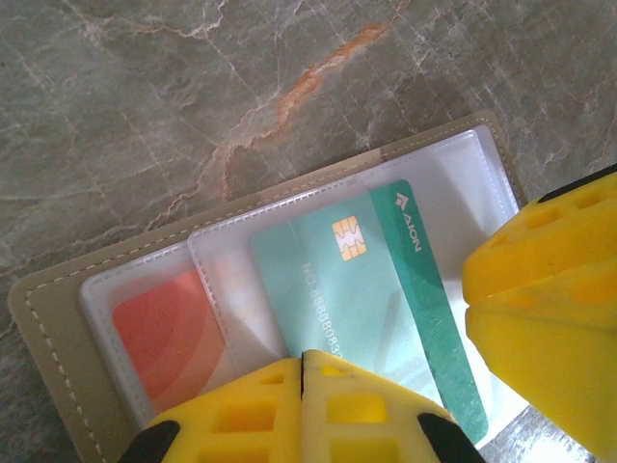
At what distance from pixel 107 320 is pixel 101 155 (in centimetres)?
3.8

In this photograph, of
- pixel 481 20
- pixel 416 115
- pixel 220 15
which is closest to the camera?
pixel 220 15

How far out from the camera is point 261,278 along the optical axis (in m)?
0.096

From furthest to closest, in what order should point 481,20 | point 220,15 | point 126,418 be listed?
point 481,20 → point 220,15 → point 126,418

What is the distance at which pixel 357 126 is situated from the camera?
121 mm

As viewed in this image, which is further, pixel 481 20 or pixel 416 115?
pixel 481 20

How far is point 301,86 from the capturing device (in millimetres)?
113

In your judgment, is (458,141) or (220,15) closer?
(220,15)

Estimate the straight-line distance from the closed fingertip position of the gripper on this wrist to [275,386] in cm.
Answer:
2.1

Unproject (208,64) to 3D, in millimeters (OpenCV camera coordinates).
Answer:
(-26, -45, 101)

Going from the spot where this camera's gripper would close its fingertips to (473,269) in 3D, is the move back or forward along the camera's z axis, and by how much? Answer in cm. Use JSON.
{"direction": "forward", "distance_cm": 2.1}

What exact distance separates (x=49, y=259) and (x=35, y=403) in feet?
0.098

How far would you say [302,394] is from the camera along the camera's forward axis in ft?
0.232

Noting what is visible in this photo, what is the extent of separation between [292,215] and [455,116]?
82 millimetres

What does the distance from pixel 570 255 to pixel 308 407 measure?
3.25 inches

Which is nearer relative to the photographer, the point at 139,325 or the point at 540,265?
the point at 139,325

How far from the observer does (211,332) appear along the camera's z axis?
0.090m

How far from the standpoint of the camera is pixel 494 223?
13.6 centimetres

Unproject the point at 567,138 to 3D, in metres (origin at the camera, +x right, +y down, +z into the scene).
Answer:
(0.121, -0.043, 0.172)

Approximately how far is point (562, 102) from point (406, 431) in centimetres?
17.9

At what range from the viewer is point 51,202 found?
0.083 metres

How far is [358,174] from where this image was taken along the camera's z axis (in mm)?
113

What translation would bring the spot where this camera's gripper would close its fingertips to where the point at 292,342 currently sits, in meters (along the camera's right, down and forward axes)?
(-0.004, -0.007, 0.003)

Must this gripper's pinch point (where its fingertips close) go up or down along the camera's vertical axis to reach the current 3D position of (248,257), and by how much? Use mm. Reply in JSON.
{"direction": "up", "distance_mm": 29}

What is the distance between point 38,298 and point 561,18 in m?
0.235

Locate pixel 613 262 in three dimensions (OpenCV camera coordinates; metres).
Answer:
(0.065, 0.006, 0.079)

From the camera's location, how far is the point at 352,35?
0.405 feet
